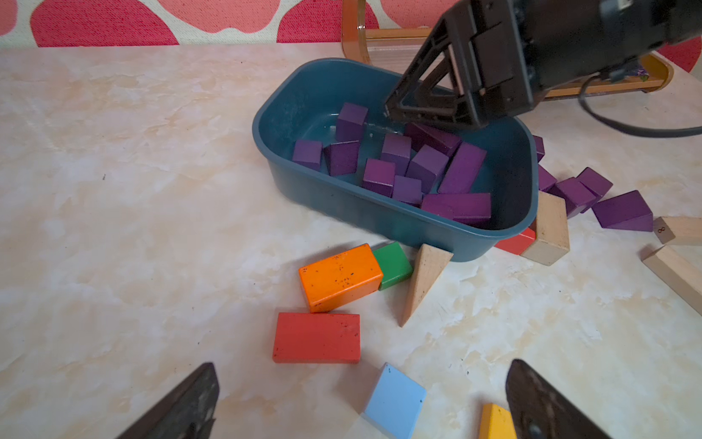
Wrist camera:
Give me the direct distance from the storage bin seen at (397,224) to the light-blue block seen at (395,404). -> 11.8 cm
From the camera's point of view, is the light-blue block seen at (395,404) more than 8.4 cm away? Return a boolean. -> true
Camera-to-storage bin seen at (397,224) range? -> 23.3 cm
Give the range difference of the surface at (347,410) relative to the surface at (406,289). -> -4.8 cm
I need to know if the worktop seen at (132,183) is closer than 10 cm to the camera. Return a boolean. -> false
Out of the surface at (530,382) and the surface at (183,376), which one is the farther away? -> the surface at (183,376)
